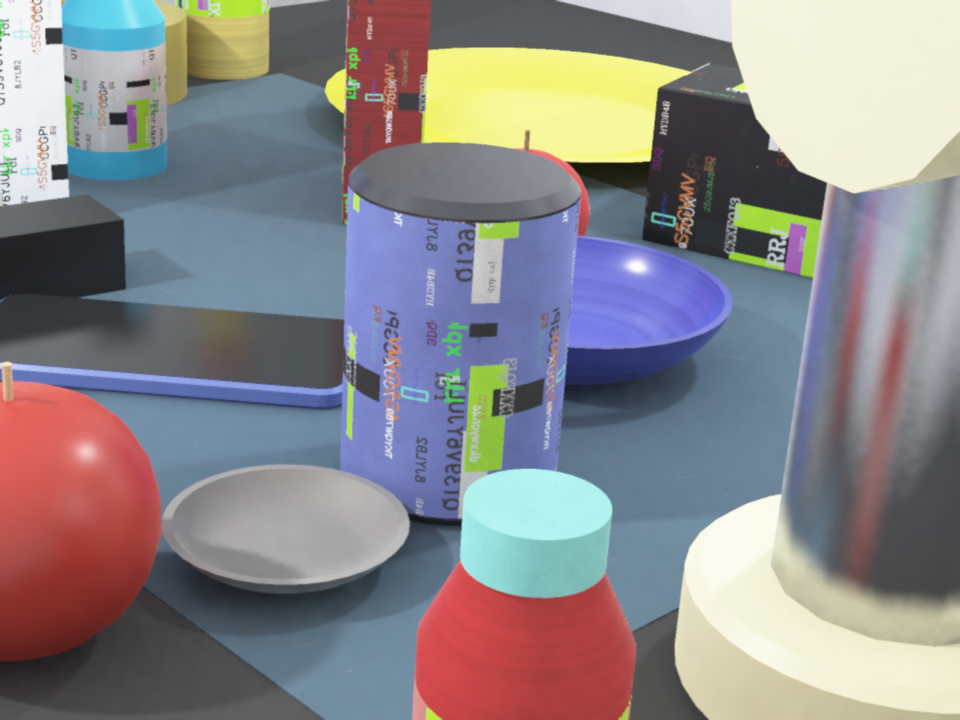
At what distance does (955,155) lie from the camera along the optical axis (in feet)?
1.162

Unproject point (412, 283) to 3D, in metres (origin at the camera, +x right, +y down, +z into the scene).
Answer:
(-0.021, -0.023, 0.500)

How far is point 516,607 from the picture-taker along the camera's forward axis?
324mm

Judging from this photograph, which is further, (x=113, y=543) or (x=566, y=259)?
(x=566, y=259)

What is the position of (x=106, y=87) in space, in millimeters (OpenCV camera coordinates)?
(-189, -138, 830)

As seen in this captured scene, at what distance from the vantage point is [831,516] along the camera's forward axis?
419 millimetres

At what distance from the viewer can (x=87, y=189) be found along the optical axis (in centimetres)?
83.3

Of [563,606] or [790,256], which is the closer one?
[563,606]

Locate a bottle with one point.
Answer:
(527,609)

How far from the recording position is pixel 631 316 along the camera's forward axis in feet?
2.285

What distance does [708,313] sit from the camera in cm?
66.7

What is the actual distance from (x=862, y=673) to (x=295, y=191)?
20.08 inches

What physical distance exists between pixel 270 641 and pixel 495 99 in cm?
62.3

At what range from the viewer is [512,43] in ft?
3.972

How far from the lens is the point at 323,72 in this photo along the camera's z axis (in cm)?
109.4

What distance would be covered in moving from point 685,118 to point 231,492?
346 mm

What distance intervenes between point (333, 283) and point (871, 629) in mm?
366

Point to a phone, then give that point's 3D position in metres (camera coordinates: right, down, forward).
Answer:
[173, 350], at (-0.118, -0.004, 0.631)

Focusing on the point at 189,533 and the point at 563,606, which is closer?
the point at 563,606
